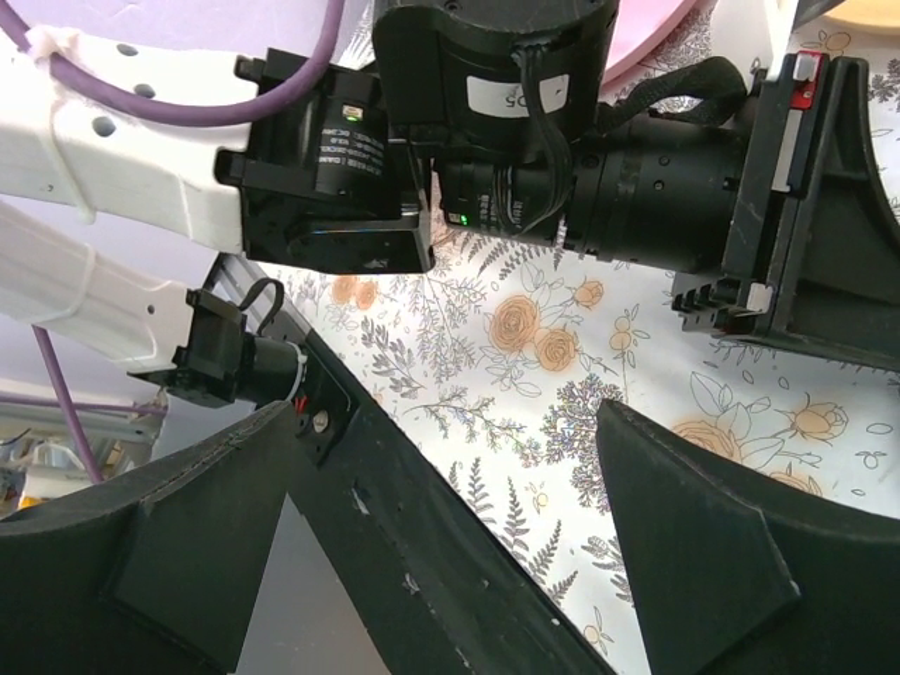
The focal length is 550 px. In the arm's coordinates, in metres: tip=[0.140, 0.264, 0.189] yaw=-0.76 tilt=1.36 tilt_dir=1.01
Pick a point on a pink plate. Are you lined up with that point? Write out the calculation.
Pink plate: pixel (644, 21)
Where the gripper would land if it went straight down: (694, 489)
Error right in the picture ~ 0.028 m, ignoring height (the point only appears left of the landing spot because of the viewpoint)
Error up in the picture ~ 0.280 m
Picture right, in the arm's axes = (cos(yaw), sin(yaw)) = (cos(-0.76), sin(-0.76)) = (0.725, -0.689)
Picture up, in the arm's axes = (-sin(yaw), cos(yaw)) = (0.689, 0.725)
Move = error right * picture right + error up * picture up = 0.028 * (0.725, -0.689) + 0.280 * (0.689, 0.725) = (0.213, 0.184) m
Goal = tip + move = (0.140, 0.264) + (0.213, 0.184) = (0.353, 0.448) m
Length of the move = sqrt(0.213**2 + 0.184**2) = 0.281 m
Lined up (within 0.02 m)? 0.281 >= 0.02, so no
